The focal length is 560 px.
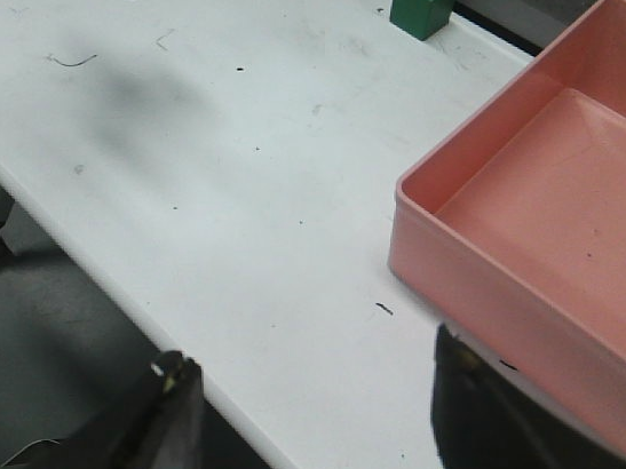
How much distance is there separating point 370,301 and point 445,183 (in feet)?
0.371

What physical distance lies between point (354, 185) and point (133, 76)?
24.8 centimetres

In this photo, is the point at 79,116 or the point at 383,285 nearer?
the point at 383,285

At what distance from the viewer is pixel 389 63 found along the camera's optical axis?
0.592 m

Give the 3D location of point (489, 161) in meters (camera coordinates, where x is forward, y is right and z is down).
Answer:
(0.518, 0.160, -0.066)

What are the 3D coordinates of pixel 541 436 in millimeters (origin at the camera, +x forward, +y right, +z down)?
(78, 31, 27)

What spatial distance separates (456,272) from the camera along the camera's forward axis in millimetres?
384

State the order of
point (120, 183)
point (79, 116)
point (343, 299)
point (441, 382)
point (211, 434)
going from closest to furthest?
point (441, 382), point (343, 299), point (120, 183), point (79, 116), point (211, 434)

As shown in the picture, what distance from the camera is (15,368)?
3.634 feet

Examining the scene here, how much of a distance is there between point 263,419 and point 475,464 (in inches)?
12.45

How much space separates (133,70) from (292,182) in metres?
0.208

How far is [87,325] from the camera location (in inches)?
45.88

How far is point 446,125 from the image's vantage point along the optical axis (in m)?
0.548

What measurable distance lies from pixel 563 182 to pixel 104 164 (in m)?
0.408

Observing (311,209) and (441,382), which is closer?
(441,382)

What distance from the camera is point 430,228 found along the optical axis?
36.8cm

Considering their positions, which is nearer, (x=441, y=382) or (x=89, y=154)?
(x=441, y=382)

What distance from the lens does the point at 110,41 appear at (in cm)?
58.1

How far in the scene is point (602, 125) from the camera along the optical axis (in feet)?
1.813

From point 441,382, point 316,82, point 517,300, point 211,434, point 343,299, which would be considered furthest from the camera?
point 211,434

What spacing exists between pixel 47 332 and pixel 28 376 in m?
0.095

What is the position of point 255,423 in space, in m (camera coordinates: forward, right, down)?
(0.387, -0.039, 0.130)

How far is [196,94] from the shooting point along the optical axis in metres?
0.551
